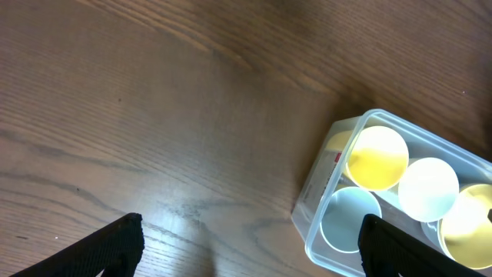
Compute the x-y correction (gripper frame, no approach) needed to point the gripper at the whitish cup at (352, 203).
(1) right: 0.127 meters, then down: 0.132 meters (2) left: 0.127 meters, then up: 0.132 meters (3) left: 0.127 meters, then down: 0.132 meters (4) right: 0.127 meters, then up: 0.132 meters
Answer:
(1) right: 0.127 meters, then down: 0.132 meters
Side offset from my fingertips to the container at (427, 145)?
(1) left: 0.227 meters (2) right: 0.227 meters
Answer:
(2) right: 0.227 meters
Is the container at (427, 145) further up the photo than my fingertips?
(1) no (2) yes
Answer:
(2) yes
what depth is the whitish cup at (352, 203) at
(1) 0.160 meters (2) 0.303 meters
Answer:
(2) 0.303 meters
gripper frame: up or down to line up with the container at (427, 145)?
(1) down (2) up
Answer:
(1) down
